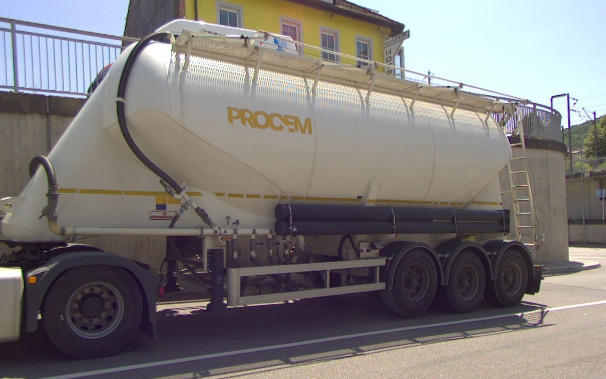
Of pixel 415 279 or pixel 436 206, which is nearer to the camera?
pixel 415 279

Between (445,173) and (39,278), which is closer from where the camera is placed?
(39,278)

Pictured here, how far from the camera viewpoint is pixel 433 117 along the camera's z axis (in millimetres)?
7890

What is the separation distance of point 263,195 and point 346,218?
1.35 m

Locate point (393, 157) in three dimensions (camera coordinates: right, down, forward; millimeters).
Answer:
(1384, -463, 7129)

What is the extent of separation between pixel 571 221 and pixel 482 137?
39061 millimetres

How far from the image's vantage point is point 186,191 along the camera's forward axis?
589cm

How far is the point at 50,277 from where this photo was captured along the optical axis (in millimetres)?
4316

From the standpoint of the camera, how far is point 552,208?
738 inches

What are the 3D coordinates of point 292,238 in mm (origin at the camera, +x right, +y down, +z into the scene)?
(-172, 698, 6668)

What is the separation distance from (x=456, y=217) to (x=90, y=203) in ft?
19.5

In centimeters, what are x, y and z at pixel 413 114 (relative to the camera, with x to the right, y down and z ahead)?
(178, -116, 759)

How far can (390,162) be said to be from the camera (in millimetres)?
7084

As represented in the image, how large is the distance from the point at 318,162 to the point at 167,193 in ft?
6.87

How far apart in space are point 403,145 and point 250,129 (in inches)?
107

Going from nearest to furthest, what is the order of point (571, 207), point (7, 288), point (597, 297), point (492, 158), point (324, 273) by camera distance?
point (7, 288) → point (492, 158) → point (324, 273) → point (597, 297) → point (571, 207)

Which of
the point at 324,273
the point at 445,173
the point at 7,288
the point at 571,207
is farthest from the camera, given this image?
the point at 571,207

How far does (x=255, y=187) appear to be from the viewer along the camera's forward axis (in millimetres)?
6042

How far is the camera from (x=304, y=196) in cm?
645

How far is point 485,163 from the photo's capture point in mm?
8431

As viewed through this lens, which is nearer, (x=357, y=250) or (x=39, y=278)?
(x=39, y=278)

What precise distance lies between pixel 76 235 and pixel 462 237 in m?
6.53

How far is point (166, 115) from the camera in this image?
17.9 feet
